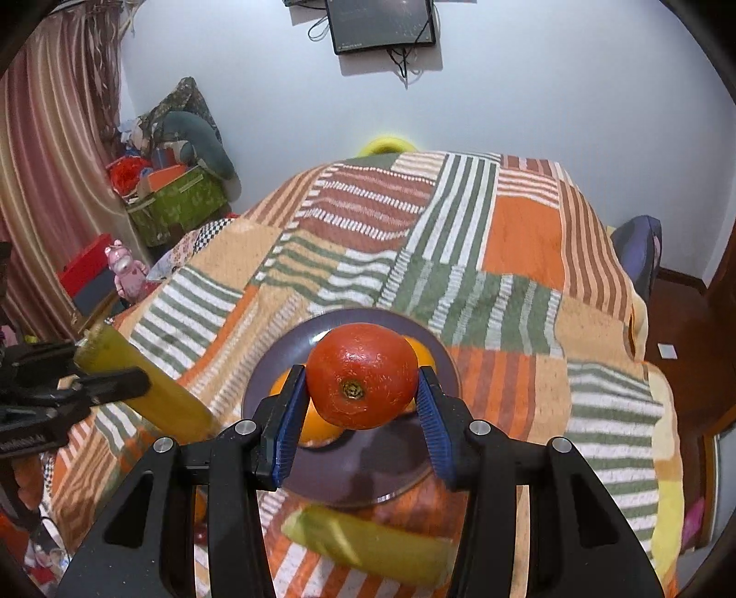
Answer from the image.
Depth reading at point column 506, row 276 (inches)?
Answer:
approximately 12.0 inches
I want to know how far point column 451, row 109 is from the camera. Give it in inches.
Answer:
approximately 34.9 inches
Is distance camera to point column 430, row 309 smaller than 9 inches? Answer yes or no.
Answer:
no
